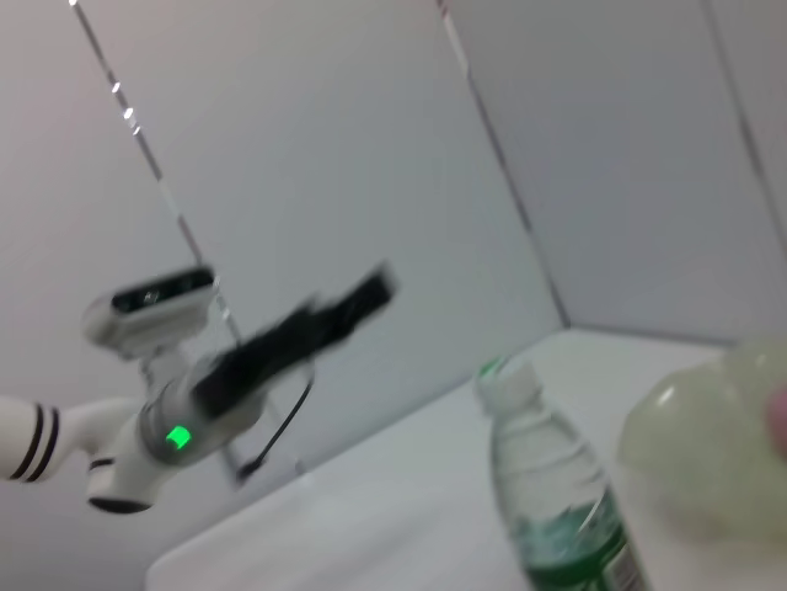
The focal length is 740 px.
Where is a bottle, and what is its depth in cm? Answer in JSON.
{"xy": [556, 501], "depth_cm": 37.5}
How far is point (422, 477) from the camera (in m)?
0.77
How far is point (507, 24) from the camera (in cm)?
83.5
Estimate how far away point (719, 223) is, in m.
0.68
